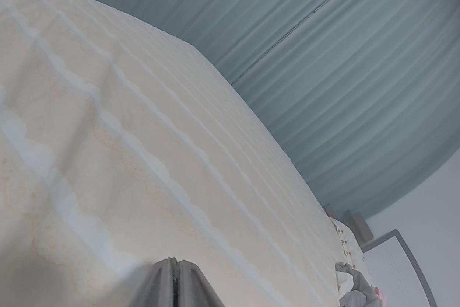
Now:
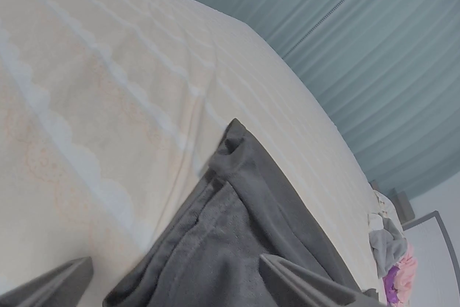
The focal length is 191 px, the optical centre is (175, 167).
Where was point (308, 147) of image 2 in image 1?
[275, 248]
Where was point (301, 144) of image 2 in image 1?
[266, 256]
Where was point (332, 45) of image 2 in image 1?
[287, 69]
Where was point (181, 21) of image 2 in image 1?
[56, 40]
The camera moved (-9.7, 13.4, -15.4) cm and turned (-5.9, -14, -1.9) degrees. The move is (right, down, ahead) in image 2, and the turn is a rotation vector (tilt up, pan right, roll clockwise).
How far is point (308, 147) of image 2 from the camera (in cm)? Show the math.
Match in image 1: (275, 248)
Lens distortion: too large to triangulate
Depth ≈ 35.5 cm
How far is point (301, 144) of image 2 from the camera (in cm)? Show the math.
Match in image 1: (266, 256)
Lens distortion: too large to triangulate
Depth ≈ 33.4 cm
